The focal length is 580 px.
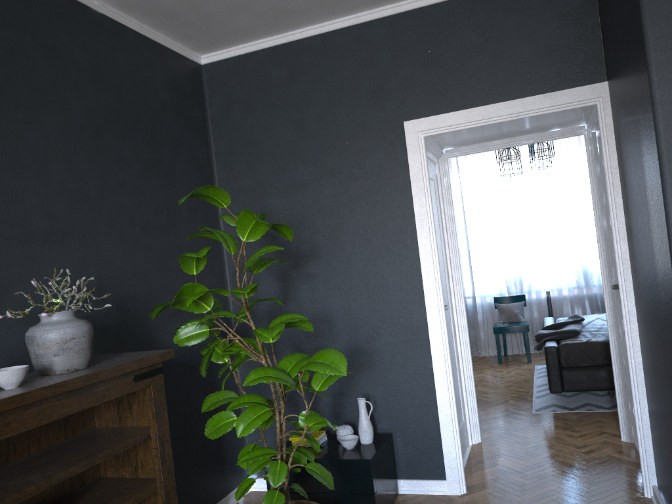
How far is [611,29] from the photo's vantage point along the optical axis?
2.83 meters

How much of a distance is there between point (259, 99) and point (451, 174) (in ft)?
15.0

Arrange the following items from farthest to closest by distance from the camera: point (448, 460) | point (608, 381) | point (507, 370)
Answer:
point (507, 370)
point (608, 381)
point (448, 460)

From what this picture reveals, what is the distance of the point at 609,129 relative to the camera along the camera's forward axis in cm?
316

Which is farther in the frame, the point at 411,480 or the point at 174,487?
the point at 411,480

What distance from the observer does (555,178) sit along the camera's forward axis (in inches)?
295

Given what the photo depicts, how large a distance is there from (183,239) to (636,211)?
2.51m

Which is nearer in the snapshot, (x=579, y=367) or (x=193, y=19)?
(x=193, y=19)

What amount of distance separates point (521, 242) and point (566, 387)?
3.09 metres

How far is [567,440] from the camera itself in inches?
167

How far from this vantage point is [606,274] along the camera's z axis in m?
4.06

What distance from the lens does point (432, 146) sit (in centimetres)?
399

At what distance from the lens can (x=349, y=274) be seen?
3.72 m

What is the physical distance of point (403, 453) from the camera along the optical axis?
3.64 m

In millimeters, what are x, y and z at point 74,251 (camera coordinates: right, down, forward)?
(-1233, -48, 2743)

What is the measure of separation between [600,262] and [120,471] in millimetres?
3325

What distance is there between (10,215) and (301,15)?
2.07 meters

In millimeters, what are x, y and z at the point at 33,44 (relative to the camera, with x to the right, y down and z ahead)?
(-1378, -990, 2654)

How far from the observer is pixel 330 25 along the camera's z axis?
146 inches

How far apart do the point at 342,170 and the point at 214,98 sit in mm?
1077

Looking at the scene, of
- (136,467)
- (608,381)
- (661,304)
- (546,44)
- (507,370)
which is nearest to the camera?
(661,304)

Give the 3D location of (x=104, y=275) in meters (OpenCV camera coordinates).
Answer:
(-1.16, 0.07, 2.91)
